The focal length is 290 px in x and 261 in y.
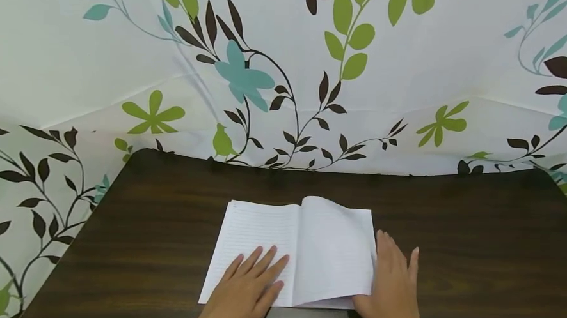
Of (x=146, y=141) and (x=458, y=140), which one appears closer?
(x=458, y=140)

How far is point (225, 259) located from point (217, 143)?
276mm

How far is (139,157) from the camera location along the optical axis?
0.715 m

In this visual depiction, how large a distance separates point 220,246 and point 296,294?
0.165 m

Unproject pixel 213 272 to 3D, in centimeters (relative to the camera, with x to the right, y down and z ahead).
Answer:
(-11.6, 20.9, 49.4)

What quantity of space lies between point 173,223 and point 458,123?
57.8 centimetres

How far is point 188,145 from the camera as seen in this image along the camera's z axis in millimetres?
678

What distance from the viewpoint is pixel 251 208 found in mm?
580

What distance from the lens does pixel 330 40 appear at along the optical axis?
36.9 cm

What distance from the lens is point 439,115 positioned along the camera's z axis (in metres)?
0.504

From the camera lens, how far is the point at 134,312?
444mm

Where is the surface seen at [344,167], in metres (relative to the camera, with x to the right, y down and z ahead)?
(0.135, 0.021, 0.639)

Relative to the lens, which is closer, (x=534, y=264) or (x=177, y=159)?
(x=534, y=264)

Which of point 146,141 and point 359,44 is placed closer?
point 359,44

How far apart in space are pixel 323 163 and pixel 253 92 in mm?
217

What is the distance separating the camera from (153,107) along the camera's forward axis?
53.3 centimetres

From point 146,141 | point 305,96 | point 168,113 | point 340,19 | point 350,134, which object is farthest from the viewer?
point 146,141

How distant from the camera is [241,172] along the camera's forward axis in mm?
701

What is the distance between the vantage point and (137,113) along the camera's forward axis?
0.520m

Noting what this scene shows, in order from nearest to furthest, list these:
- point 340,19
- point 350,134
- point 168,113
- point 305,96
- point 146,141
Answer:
point 340,19 < point 305,96 < point 350,134 < point 168,113 < point 146,141

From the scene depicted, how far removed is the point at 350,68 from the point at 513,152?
409 mm

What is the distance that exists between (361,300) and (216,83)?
444 mm

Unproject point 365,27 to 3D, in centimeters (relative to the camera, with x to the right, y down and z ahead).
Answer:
(9.9, -17.5, 35.2)
